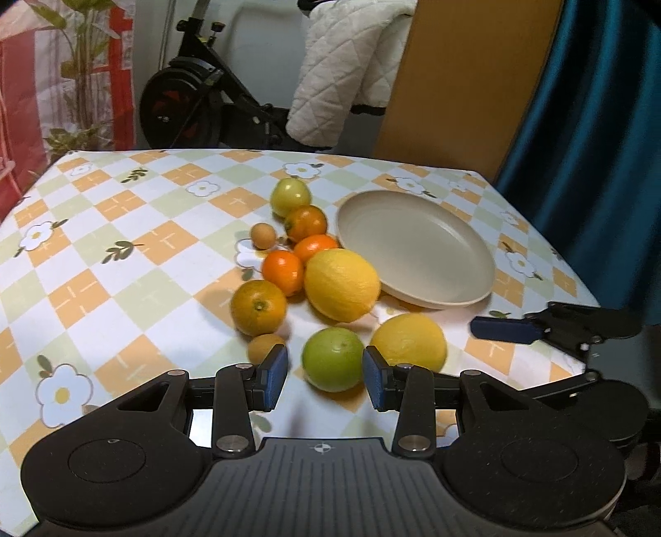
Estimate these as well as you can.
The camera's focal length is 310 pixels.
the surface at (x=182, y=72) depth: 90.7 centimeters.
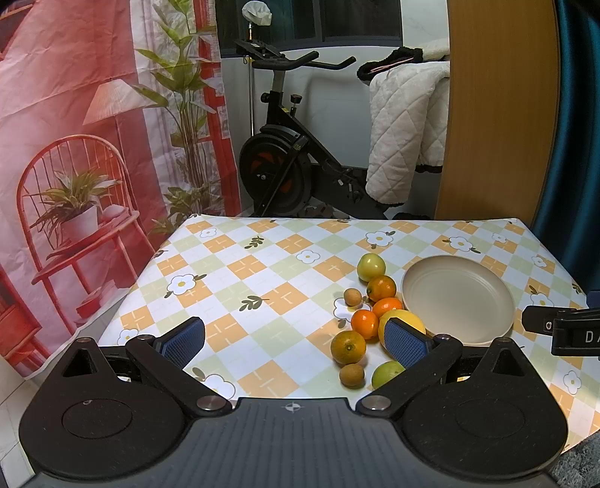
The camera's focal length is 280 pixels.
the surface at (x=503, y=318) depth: 32.1 centimeters.
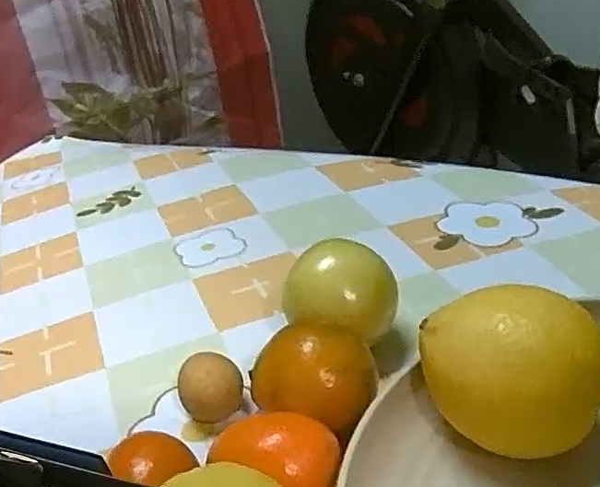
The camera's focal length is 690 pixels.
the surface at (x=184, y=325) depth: 32.2 centimeters.
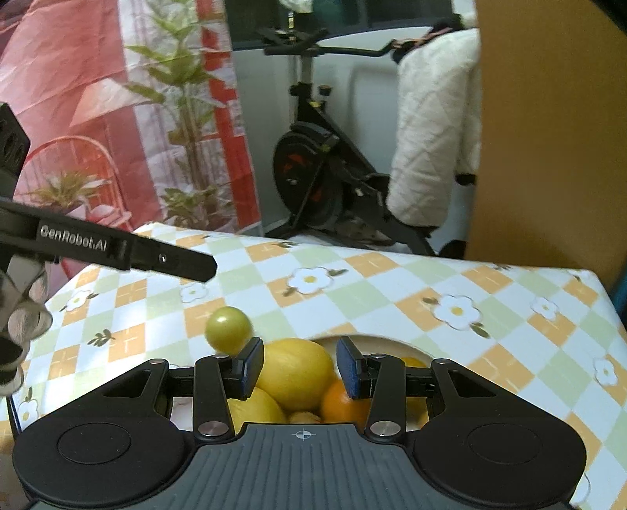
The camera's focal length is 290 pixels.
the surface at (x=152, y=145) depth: 80.7 centimeters.
